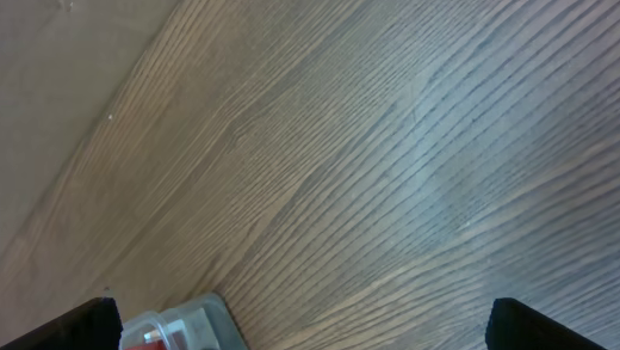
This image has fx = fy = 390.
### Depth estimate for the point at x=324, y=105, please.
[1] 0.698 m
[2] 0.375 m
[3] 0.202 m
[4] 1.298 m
2

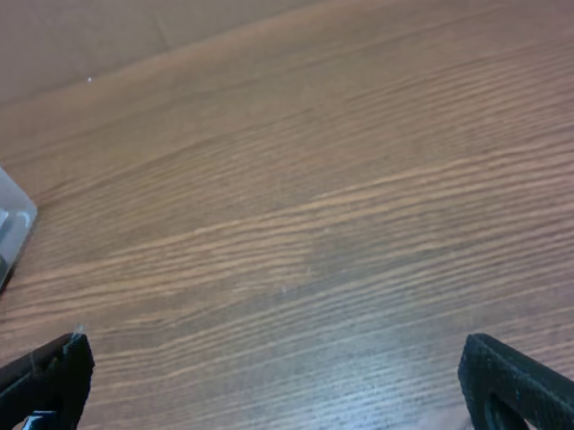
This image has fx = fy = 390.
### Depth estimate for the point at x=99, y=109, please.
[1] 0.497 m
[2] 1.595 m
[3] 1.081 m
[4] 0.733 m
1

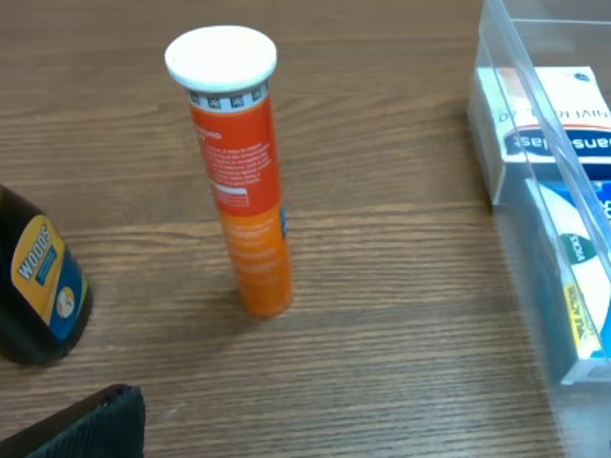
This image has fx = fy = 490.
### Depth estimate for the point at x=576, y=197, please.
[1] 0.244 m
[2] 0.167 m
2

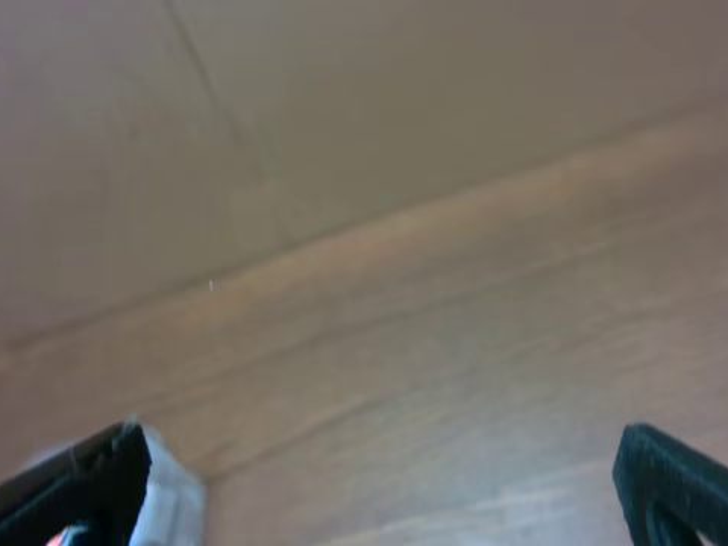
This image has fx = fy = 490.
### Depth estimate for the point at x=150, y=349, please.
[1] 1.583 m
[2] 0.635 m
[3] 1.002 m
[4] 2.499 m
2

